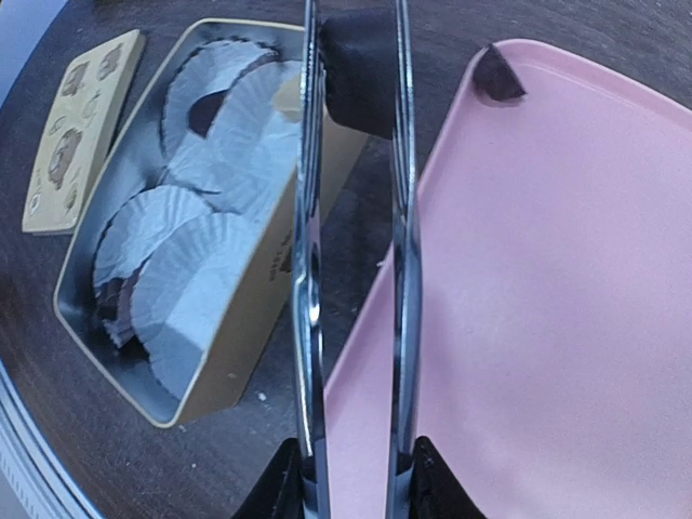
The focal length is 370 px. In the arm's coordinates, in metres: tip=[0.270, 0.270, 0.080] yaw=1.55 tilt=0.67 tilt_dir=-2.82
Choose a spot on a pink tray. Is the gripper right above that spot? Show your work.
Pink tray: pixel (556, 195)
Where the gripper would land: (357, 453)
Offset right in the picture: about 0.081 m
Offset up in the picture: about 0.093 m
Picture right, in the arm's axes = (cos(yaw), sin(yaw)) = (cos(1.55), sin(1.55)) = (0.021, 1.000)
Picture up, in the arm's axes = (-sin(yaw), cos(yaw)) = (-1.000, 0.021)
Move = offset right * picture right + offset up * picture up = 0.081 * (0.021, 1.000) + 0.093 * (-1.000, 0.021) = (-0.091, 0.083) m
New position = tip + move = (0.270, 0.270) + (-0.091, 0.083) = (0.179, 0.353) m
Length of the move = sqrt((-0.091)^2 + 0.083^2) = 0.123 m
Lined up (within 0.02 m)? 0.123 >= 0.02, so no
